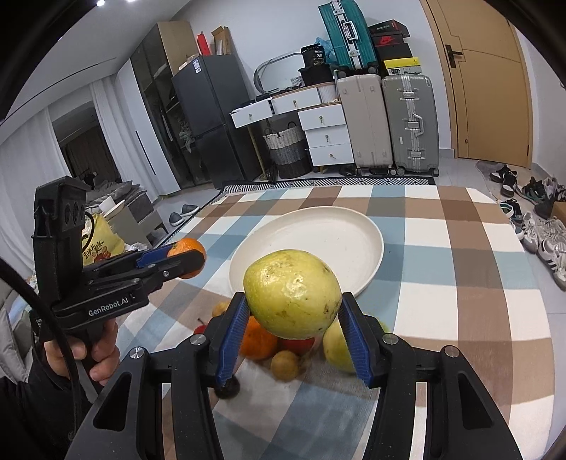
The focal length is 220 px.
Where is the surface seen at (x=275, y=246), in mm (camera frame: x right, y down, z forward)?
(-30, 2, 357)

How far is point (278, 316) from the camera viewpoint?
0.10 metres

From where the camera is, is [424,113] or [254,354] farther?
[424,113]

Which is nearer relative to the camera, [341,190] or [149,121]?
[341,190]

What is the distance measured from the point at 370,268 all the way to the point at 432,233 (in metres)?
0.13

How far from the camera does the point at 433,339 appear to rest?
0.17m

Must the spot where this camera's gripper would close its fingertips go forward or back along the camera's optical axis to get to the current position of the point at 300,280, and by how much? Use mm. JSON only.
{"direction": "back", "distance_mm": 24}

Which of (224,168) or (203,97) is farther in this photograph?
(224,168)

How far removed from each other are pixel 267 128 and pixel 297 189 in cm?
180.3

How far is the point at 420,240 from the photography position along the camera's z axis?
0.28 metres

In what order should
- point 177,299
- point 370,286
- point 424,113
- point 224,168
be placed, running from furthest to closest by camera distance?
point 224,168 > point 424,113 > point 177,299 > point 370,286

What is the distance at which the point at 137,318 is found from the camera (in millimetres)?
311

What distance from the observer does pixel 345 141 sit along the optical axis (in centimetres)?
159.7

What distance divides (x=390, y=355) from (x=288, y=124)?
2200mm

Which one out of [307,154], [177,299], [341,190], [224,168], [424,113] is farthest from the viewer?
[224,168]

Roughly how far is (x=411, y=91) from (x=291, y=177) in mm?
1358

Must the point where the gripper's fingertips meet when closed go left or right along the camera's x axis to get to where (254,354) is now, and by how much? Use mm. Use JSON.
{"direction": "left", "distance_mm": 39}

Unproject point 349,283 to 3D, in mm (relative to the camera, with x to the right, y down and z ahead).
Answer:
(68, 47, 258)

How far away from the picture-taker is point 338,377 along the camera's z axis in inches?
6.78

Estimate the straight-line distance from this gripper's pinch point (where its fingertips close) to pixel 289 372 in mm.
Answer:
90

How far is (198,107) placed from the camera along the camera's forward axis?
181.4cm

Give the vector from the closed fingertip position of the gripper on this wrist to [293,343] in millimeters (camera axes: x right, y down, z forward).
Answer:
(-1, 57, 62)

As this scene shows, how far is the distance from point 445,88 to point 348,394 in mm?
2322

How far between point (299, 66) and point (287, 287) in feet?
7.62

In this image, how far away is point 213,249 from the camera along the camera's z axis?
0.42 m

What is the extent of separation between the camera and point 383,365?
2.55 inches

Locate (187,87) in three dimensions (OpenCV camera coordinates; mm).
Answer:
(-1145, -1696, 1671)
